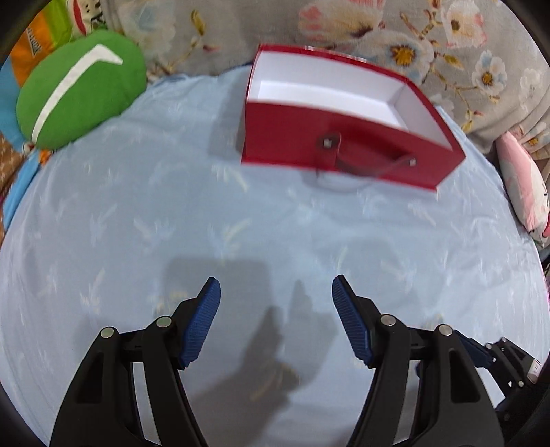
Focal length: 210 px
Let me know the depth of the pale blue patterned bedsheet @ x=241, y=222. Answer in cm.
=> about 20.9 cm
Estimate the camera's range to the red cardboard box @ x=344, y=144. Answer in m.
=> about 0.228 m
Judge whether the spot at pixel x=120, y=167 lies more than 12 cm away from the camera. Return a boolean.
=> true
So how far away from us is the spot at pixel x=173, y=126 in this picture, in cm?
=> about 29.6 cm
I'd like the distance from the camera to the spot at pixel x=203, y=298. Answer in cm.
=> about 9.3 cm
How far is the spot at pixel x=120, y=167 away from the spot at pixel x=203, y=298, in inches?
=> about 10.4 in
